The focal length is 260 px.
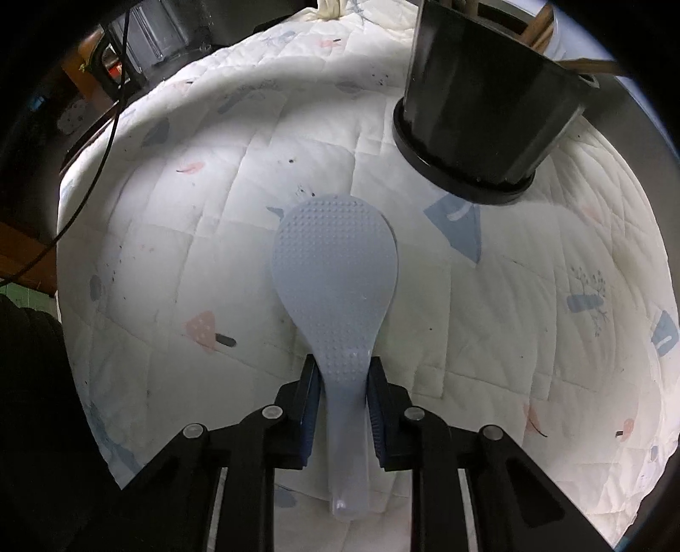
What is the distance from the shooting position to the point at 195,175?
14.8 centimetres

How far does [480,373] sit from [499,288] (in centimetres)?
4.8

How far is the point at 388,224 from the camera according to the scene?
0.13 meters

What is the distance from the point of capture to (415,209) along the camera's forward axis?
0.447 feet

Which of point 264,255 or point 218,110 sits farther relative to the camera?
point 218,110

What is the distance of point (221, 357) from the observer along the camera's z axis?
122 mm

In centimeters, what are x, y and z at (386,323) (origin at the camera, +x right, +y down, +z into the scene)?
(2.2, 1.5, 12.4)

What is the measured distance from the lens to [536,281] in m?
0.12

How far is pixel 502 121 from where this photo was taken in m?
0.08

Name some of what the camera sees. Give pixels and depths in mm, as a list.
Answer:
- black holder (489,106): 78 mm
- rice paddle (336,272): 123 mm
- quilted mat (213,238): 136 mm

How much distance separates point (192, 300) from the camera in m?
0.13

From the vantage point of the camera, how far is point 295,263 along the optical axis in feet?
0.41

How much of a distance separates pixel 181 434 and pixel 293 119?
0.633ft

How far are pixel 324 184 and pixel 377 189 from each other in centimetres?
3.0

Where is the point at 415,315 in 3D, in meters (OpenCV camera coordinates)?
(0.036, 0.011, 0.124)

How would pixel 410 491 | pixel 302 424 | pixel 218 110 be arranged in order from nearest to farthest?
pixel 302 424
pixel 410 491
pixel 218 110

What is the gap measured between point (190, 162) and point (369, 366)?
0.603 feet

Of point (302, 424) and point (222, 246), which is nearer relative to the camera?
point (302, 424)
